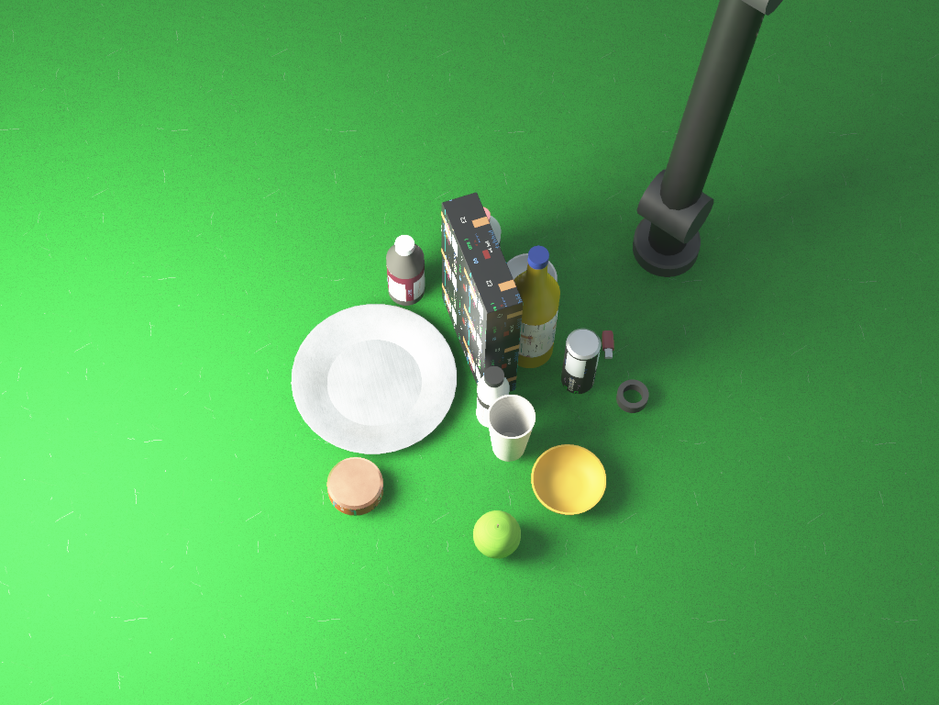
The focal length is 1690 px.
Q: Would the bottle @ (x=537, y=309) be farther from the viewpoint than the spot at (x=635, y=115)? Reply YES or NO.
A: NO.
Q: how far is it the bottle @ (x=537, y=309) to the box @ (x=480, y=289)
A: Around 0.14 meters.
Q: How far from the camera would you say the spot at (x=326, y=381) is?
A: Around 2.67 meters.
Q: What's the range from the camera to the can @ (x=580, y=361)?
A: Around 2.56 meters.
